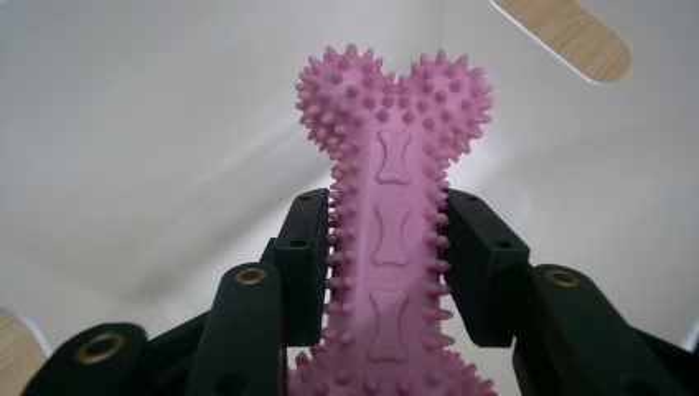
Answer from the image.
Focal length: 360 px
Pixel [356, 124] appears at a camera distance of 9 centimetres.
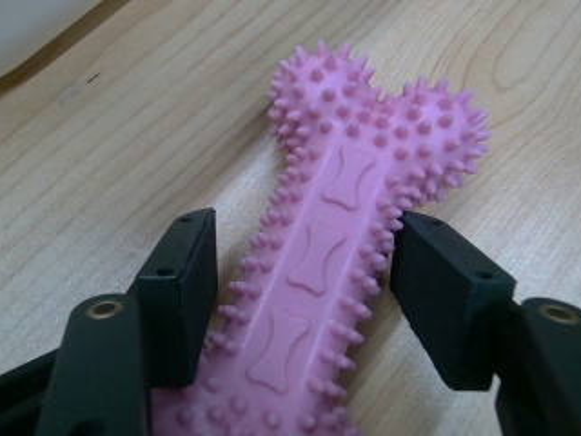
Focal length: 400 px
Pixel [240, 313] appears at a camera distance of 7 centimetres.
